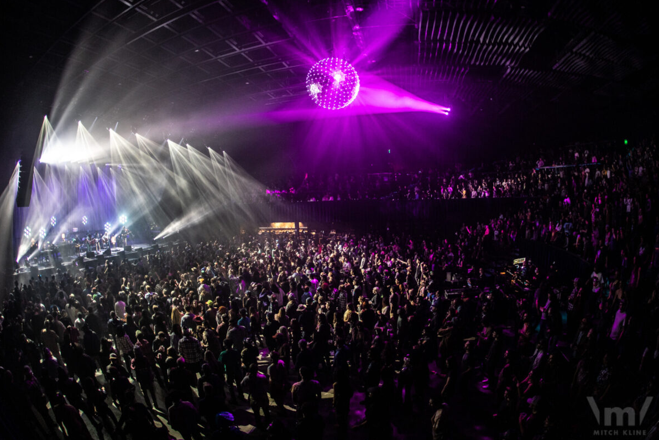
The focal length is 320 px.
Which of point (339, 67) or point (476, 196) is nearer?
point (339, 67)

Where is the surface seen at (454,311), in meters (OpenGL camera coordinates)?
(2.49, -1.83, -6.41)

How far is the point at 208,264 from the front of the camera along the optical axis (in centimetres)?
1152

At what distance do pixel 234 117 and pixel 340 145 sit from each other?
7113 mm

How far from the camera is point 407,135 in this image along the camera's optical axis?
20.5 metres

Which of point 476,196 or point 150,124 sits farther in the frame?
point 150,124

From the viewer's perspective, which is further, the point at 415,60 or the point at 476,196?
the point at 476,196

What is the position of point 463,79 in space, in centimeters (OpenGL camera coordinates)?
(557, 584, -1337)

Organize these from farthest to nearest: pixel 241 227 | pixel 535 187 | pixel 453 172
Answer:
pixel 241 227 > pixel 453 172 > pixel 535 187

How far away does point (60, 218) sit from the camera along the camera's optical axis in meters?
20.0

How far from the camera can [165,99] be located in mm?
15865

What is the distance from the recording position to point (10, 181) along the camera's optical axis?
588 inches

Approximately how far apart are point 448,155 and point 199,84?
47.7 ft

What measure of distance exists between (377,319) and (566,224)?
25.3ft

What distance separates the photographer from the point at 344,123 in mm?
21195

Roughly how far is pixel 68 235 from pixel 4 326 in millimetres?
16871

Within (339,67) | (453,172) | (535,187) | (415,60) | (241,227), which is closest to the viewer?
(339,67)

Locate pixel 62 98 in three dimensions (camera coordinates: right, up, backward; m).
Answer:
(-11.34, 5.15, -13.58)

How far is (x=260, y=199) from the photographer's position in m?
21.0

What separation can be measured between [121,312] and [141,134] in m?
15.3

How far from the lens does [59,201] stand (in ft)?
64.3

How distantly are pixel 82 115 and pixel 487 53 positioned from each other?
17687 mm

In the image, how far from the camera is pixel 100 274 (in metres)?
11.0
